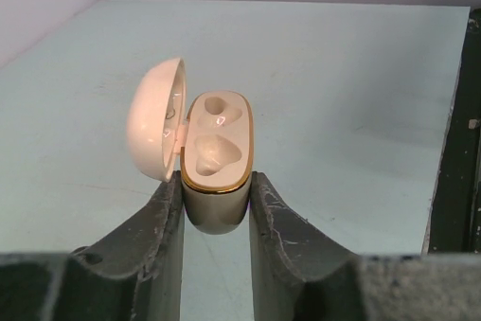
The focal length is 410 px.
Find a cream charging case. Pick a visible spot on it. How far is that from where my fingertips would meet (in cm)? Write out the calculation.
Where the fingertips would meet: pixel (221, 180), depth ≈ 14.9 cm
Cream charging case: pixel (209, 135), depth ≈ 13.4 cm
Ahead = object depth - fingertip depth = 13.4 - 14.9 = -1.5 cm
Right of the fingertips ≈ -0.4 cm
Down from the fingertips ≈ -1.6 cm
Distance = √(ahead² + right² + down²) = √((-1.5)² + (-0.4)² + (-1.6)²) = 2.2 cm
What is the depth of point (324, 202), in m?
0.361
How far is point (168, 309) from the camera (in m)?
0.088
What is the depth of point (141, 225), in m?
0.095
